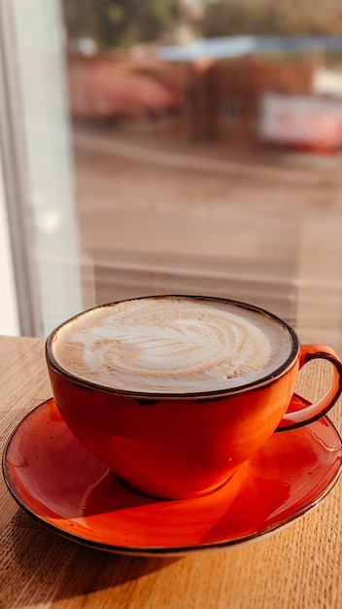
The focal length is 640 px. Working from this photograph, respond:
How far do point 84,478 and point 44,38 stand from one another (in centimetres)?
110

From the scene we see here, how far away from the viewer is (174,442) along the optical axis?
272 millimetres

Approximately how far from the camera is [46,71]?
1.24m

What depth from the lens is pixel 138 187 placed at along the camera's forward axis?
3342 millimetres

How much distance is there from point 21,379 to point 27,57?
0.90m

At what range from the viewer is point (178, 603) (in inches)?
10.2

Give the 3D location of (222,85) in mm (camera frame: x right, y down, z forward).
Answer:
(334, -1436, 4188)

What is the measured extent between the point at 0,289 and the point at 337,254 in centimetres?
119

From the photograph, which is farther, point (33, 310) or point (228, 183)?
point (228, 183)

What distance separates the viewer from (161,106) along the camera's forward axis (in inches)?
164

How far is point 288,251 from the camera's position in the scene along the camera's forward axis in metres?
1.95

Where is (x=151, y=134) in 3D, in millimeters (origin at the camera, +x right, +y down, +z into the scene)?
(-131, -1113, 4195)

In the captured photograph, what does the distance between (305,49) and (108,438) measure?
158 inches

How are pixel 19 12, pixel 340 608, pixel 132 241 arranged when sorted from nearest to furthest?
pixel 340 608, pixel 19 12, pixel 132 241

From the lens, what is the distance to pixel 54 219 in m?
1.34

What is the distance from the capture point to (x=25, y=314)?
3.78 ft

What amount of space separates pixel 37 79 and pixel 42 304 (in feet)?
1.42

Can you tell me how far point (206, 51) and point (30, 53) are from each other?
10.3ft

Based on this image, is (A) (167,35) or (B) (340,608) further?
(A) (167,35)

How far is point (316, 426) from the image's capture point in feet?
1.16

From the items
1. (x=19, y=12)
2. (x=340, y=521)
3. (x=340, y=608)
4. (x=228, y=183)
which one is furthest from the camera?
(x=228, y=183)

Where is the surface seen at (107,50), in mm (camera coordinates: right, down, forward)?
(-327, -1305, 3283)

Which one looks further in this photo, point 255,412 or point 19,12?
point 19,12
